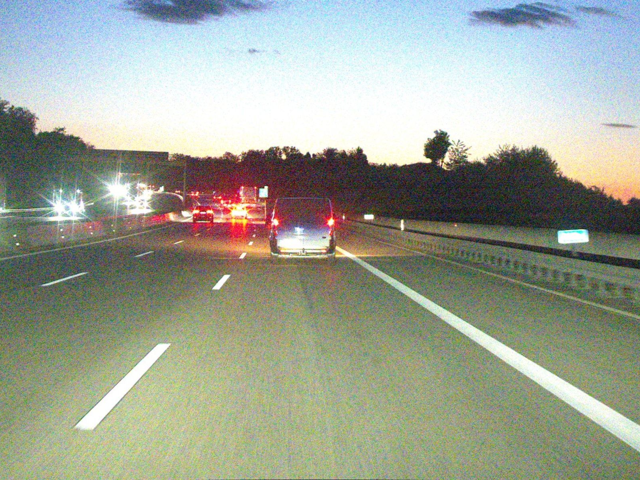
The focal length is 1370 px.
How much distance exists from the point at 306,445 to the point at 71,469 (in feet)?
5.61

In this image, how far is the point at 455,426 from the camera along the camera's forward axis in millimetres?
9975

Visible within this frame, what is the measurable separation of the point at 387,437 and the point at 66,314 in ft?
36.3

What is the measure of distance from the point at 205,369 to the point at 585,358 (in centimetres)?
429

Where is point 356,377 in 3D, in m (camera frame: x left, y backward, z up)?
(-0.34, -12.92, -1.29)

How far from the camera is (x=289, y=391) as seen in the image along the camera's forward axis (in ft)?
39.2

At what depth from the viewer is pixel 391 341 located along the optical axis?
16474 millimetres

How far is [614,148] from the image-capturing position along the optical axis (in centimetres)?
2936

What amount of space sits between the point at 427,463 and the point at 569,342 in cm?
863

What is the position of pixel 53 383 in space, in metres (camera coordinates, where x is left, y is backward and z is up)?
(2.39, -12.23, -1.27)

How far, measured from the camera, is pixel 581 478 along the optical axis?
26.7ft

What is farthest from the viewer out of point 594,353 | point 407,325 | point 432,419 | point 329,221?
point 329,221

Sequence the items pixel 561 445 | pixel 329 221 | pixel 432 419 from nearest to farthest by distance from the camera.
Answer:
pixel 561 445 < pixel 432 419 < pixel 329 221

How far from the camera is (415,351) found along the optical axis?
1527 cm

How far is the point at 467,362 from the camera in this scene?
14.3 m

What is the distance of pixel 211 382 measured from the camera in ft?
40.9

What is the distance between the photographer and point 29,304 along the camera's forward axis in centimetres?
2191

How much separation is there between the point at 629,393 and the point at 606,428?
2252 mm

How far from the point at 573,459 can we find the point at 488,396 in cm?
298

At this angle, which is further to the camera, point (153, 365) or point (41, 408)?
point (153, 365)

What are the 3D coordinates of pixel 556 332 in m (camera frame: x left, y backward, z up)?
(-3.12, -18.11, -1.21)

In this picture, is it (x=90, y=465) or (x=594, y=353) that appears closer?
(x=90, y=465)

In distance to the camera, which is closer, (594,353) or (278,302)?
(594,353)
